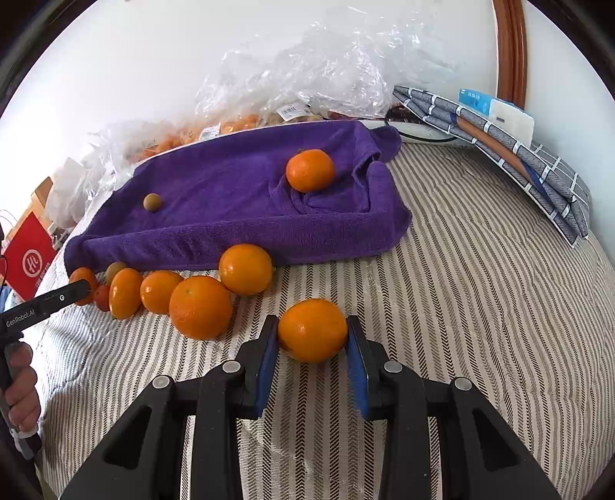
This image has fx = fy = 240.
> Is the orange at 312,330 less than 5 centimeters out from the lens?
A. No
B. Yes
A
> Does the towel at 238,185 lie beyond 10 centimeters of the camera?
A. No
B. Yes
B
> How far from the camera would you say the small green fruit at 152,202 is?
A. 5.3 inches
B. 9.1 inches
B
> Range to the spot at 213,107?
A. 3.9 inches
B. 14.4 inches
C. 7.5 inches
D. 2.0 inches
B
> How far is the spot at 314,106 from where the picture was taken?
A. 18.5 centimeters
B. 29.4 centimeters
B
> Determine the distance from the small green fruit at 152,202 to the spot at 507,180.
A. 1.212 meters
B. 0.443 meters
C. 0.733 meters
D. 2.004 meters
B
